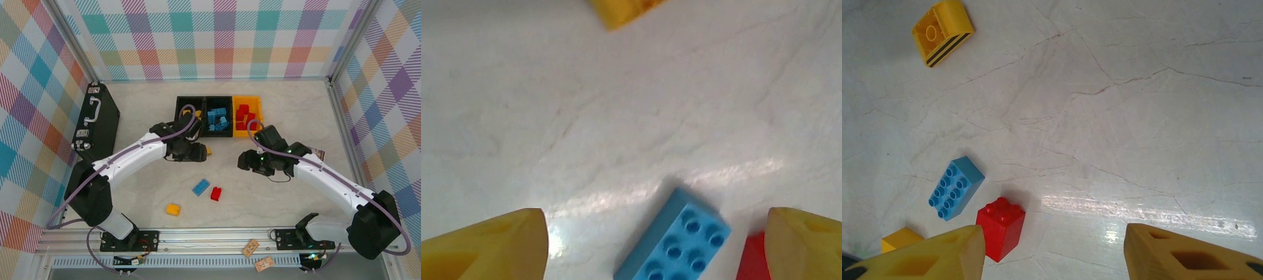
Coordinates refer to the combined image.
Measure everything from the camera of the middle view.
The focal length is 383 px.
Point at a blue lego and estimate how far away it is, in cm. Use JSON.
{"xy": [671, 263], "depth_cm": 19.6}
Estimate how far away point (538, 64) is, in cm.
18.5
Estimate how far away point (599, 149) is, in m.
0.20
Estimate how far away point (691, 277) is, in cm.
19.9
